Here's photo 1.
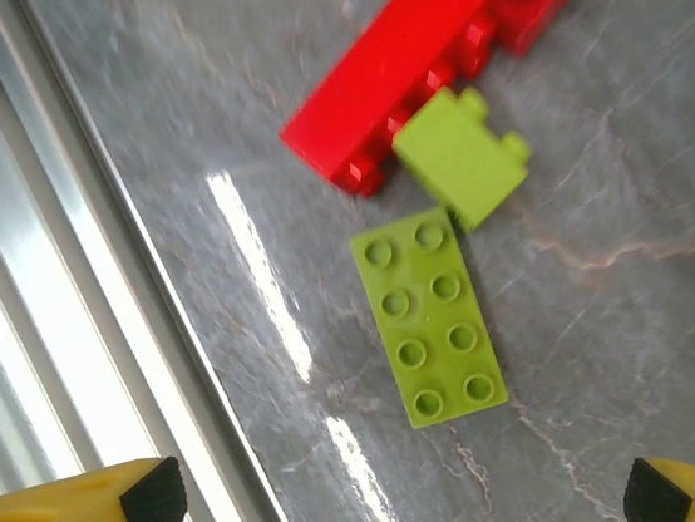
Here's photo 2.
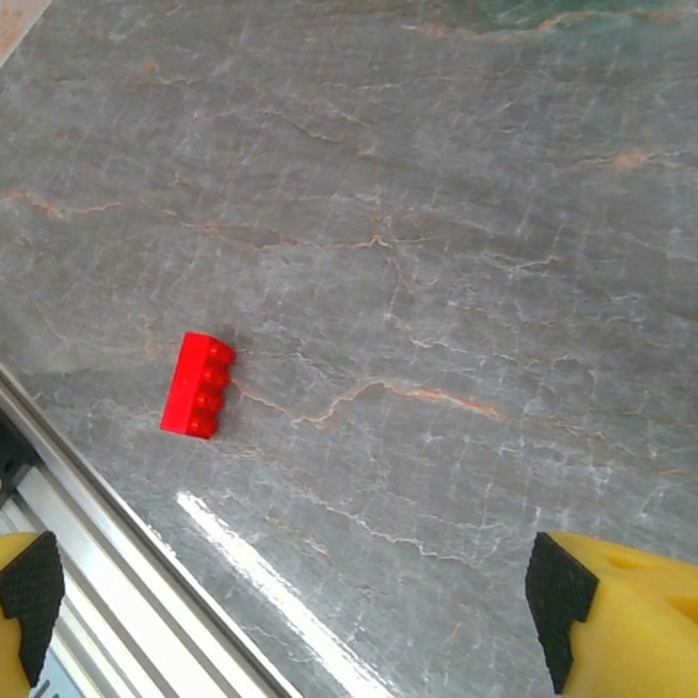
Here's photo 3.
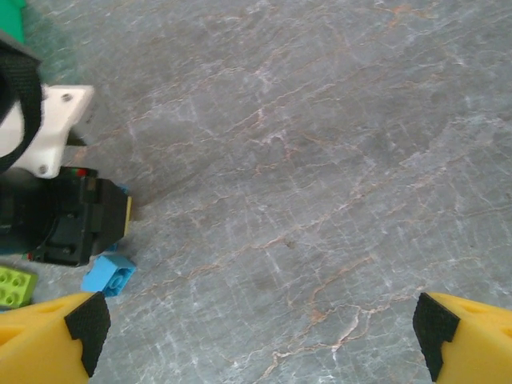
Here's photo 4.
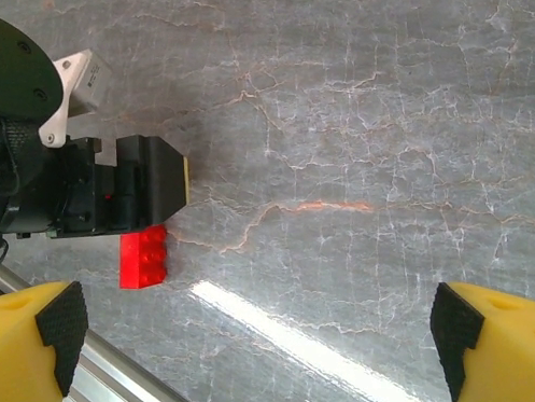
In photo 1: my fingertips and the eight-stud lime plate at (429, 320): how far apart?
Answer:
64 millimetres
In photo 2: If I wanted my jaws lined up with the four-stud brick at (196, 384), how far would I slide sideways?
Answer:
left by 58 millimetres
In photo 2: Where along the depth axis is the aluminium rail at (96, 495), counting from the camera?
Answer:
393 millimetres
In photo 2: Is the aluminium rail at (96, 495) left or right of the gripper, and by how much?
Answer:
left by 135 millimetres
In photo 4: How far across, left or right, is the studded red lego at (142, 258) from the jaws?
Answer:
left by 90 millimetres
